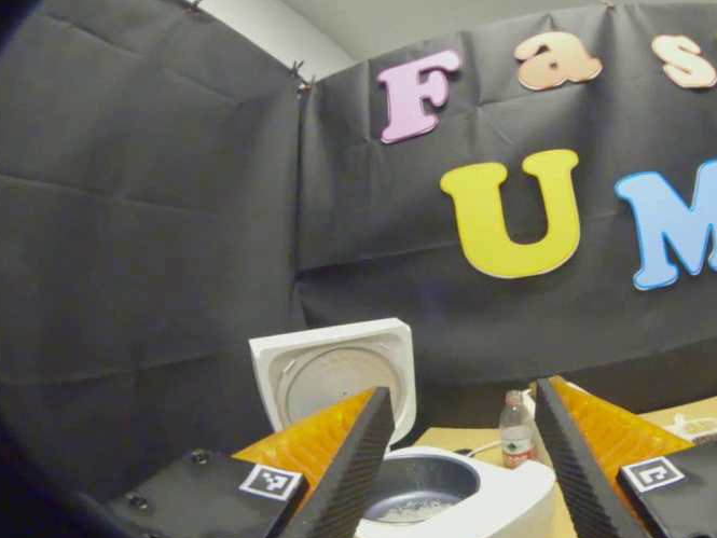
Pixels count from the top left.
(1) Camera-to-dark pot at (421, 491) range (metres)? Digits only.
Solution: 0.531
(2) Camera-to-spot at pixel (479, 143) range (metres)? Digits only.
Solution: 0.865
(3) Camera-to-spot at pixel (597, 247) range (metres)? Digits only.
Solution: 0.688
